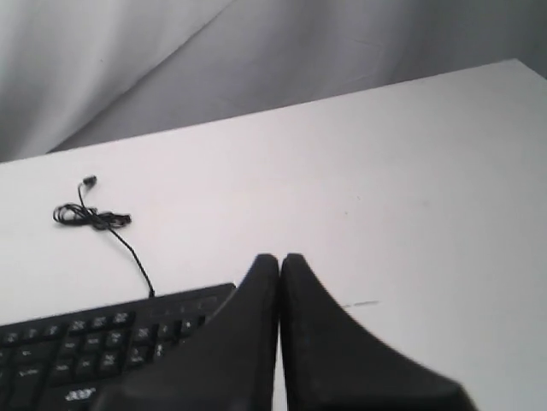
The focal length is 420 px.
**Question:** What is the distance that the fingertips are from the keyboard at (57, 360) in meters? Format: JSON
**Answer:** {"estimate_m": 0.293}

